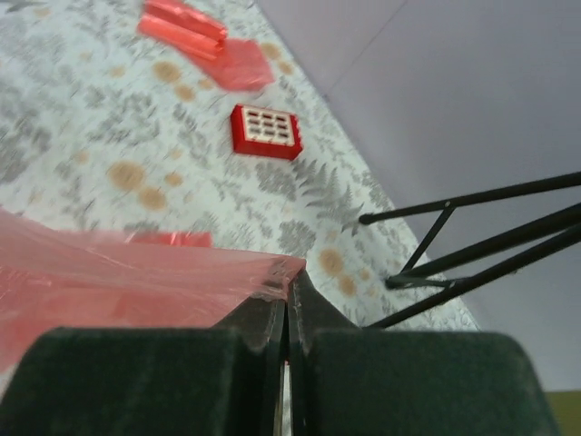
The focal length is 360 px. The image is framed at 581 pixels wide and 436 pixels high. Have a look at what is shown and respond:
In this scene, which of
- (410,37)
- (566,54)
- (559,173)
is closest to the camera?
(566,54)

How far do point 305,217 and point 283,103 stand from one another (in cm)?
20.7

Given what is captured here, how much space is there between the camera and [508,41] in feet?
1.382

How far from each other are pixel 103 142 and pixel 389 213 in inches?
15.16

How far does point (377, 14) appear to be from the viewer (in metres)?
0.518

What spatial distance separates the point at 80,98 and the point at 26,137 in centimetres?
8.1

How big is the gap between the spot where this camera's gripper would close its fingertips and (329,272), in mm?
357

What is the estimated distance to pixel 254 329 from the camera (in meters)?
0.079

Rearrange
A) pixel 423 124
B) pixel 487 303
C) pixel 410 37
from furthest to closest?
pixel 487 303
pixel 423 124
pixel 410 37

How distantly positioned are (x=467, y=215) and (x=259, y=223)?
32.0cm

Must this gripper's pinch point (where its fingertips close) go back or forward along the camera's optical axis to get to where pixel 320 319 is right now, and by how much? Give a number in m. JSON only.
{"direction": "back", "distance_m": 0.063}

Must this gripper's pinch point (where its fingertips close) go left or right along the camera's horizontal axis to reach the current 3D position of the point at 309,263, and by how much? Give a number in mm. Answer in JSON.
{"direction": "right", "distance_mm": 26}

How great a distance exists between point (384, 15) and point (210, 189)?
13.90 inches

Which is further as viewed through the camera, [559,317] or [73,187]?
[559,317]

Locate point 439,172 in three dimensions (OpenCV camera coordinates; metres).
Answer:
(0.229, -0.077, 0.547)

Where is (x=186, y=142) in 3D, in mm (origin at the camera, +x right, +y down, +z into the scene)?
(-140, -107, 479)

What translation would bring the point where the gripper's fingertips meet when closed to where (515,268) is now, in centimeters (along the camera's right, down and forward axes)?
(21.1, 2.4, 18.0)

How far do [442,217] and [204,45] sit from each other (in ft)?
1.426

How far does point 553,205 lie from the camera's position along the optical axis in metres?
0.458

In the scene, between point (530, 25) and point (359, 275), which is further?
point (359, 275)

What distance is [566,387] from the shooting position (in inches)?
21.34

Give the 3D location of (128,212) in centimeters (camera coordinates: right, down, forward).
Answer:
(-18.6, -1.1, 40.8)

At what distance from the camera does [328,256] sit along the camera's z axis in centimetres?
50.9

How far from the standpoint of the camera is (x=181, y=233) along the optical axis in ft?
1.396

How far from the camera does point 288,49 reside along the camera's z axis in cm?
65.1

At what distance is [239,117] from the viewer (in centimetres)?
49.4

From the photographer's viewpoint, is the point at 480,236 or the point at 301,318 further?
the point at 480,236
